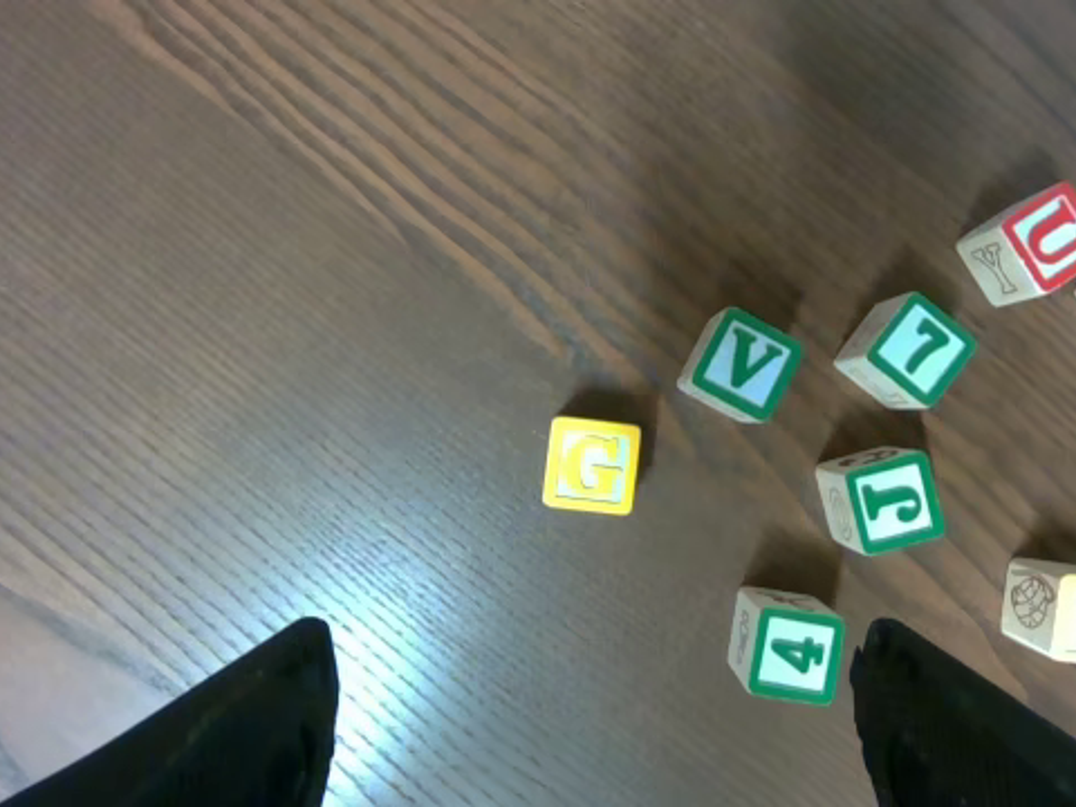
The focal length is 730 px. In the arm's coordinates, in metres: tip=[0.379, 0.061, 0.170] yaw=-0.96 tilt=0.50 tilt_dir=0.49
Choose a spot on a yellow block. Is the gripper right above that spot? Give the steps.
Yellow block: at (592, 460)
Where the gripper would land: (555, 512)
Offset right in the image ~ 0.011 m
Offset up in the image ~ 0.021 m
Image right, in the arm's axes = (cos(yaw), sin(yaw)) = (cos(-0.96), sin(-0.96)) = (0.574, -0.819)
Image up, in the arm's axes = (-sin(yaw), cos(yaw)) = (0.819, 0.574)
Move = offset right * image right + offset up * image up = 0.011 * (0.574, -0.819) + 0.021 * (0.819, 0.574) = (0.024, 0.003) m
Target = tip + move = (0.379, 0.061) + (0.024, 0.003) = (0.403, 0.064) m
Length of the move = sqrt(0.024**2 + 0.003**2) = 0.024 m
Lined up (within 0.02 m)? 0.024 >= 0.02, so no
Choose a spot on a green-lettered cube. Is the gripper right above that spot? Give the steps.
Green-lettered cube: at (787, 635)
Where the gripper would land: (555, 512)
Offset right in the image ~ 0.079 m
Offset up in the image ~ -0.037 m
Image right, in the arm's axes = (cos(yaw), sin(yaw)) = (cos(-0.96), sin(-0.96)) = (0.574, -0.819)
Image up, in the arm's axes = (-sin(yaw), cos(yaw)) = (0.819, 0.574)
Move = offset right * image right + offset up * image up = 0.079 * (0.574, -0.819) + (-0.037) * (0.819, 0.574) = (0.015, -0.086) m
Target = tip + move = (0.379, 0.061) + (0.015, -0.086) = (0.394, -0.025) m
Length of the move = sqrt(0.015**2 + (-0.086)**2) = 0.087 m
Lined up (within 0.02 m)? 0.087 >= 0.02, so no
